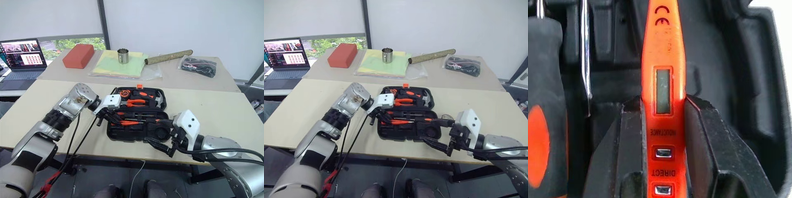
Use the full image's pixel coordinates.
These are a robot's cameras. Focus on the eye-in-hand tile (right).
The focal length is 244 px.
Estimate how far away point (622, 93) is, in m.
0.129
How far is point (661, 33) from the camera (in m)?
0.092
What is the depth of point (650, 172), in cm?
9.0
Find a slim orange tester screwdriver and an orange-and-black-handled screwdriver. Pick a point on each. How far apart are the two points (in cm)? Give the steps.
Slim orange tester screwdriver: at (663, 66), depth ~ 9.1 cm
Orange-and-black-handled screwdriver: at (539, 146), depth ~ 10.0 cm
Offset in the image plane ~ 6.0 cm
Depth offset = 10.0 - 9.1 = 0.9 cm
Distance = sqrt(offset in the image plane**2 + depth offset**2) = sqrt(6.0**2 + 0.9**2) = 6.1 cm
